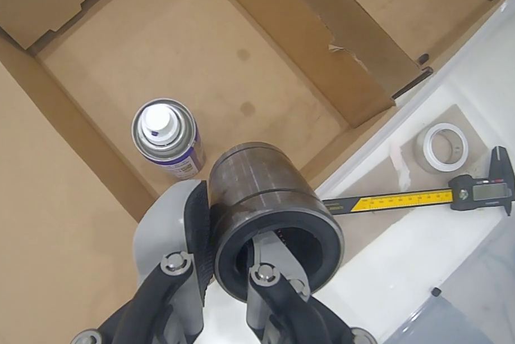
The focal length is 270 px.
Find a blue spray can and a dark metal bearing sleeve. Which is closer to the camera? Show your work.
Blue spray can: at (167, 134), depth ≈ 16.8 cm
Dark metal bearing sleeve: at (267, 209), depth ≈ 10.9 cm
Comparison: 10.9 < 16.8
Closer to the camera: dark metal bearing sleeve
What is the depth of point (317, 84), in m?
0.269
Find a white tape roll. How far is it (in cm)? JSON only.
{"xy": [445, 146], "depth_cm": 27.0}
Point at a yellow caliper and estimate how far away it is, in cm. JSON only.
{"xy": [434, 198], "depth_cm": 26.1}
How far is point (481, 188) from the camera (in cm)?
25.4
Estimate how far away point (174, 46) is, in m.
0.277
